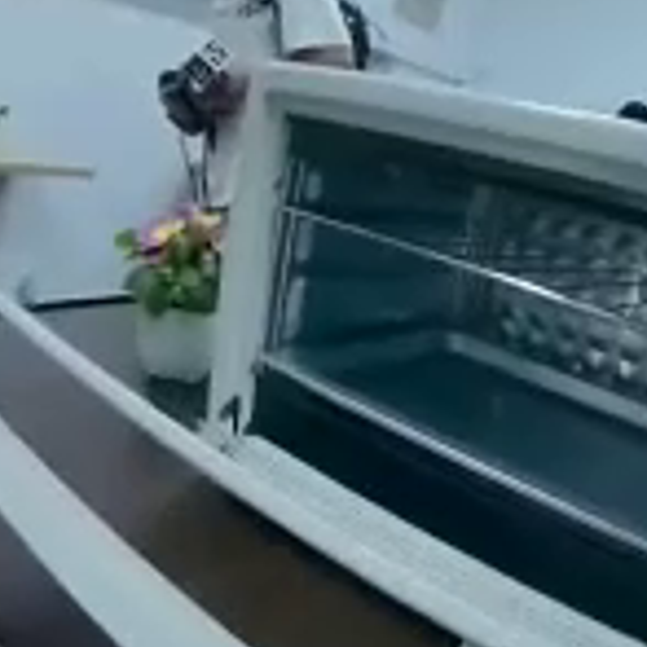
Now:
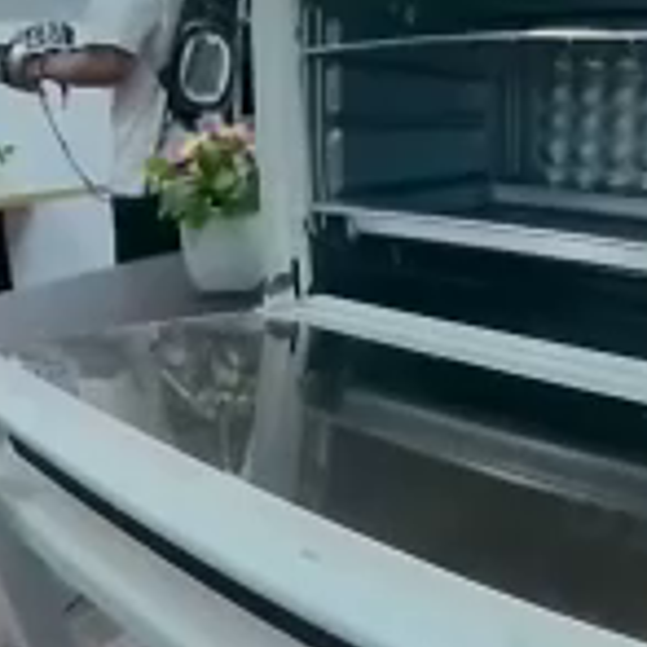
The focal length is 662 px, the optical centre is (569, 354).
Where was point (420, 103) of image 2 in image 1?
[388, 255]
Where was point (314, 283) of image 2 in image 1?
[252, 424]
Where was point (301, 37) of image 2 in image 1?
[280, 189]
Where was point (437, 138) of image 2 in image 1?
[403, 285]
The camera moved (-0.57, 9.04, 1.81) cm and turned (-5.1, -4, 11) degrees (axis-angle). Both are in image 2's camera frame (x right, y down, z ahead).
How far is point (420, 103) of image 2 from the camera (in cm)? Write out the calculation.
Match in image 1: (388, 255)
Lens distortion: too large to triangulate
Estimated depth ~ 47.1 cm
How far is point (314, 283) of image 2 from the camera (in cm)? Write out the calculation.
Match in image 1: (252, 424)
Lens distortion: too large to triangulate
Estimated depth ~ 41.1 cm
